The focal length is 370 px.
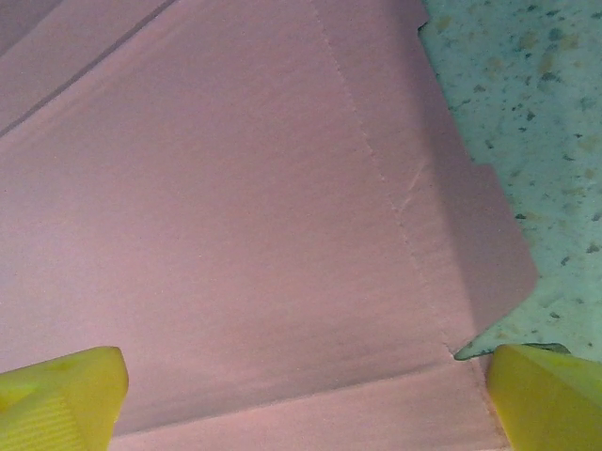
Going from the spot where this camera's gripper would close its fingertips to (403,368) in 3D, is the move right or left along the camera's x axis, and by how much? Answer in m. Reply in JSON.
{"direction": "right", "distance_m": 0.027}

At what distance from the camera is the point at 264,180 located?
112 mm

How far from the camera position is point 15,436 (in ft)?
0.20

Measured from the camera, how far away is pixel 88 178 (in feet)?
0.46

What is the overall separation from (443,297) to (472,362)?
0.060ft

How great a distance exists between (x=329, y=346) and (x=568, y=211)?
7.1 cm

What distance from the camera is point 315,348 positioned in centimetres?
11.0

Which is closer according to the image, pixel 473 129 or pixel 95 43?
pixel 473 129

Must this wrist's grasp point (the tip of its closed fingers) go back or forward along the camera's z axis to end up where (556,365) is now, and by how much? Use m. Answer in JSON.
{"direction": "back", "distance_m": 0.017}

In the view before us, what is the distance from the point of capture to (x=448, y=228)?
0.09m

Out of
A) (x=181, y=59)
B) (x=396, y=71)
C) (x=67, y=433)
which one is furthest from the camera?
(x=181, y=59)

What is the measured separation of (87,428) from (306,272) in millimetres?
64

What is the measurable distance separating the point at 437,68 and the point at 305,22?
0.130 ft

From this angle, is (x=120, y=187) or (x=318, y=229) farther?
(x=120, y=187)

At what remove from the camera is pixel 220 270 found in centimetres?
12.1

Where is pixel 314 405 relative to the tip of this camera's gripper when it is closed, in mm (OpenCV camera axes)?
(2, 19, 19)

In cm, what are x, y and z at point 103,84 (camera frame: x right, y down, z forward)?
(-7.3, -5.4, 13.5)

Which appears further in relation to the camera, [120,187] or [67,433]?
[120,187]

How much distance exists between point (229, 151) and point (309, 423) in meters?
0.09

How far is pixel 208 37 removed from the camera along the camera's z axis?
0.12 meters

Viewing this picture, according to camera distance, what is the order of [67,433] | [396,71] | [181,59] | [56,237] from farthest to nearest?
[56,237], [181,59], [396,71], [67,433]

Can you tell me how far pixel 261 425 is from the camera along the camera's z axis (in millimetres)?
120

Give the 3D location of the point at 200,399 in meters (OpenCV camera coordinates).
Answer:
(-0.036, 0.060, 0.129)

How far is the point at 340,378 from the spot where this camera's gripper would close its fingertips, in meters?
0.02

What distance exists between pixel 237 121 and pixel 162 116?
0.100 feet

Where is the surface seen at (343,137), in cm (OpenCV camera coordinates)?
(1.1, -2.5, 10.2)

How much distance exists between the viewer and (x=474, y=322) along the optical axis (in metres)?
0.09
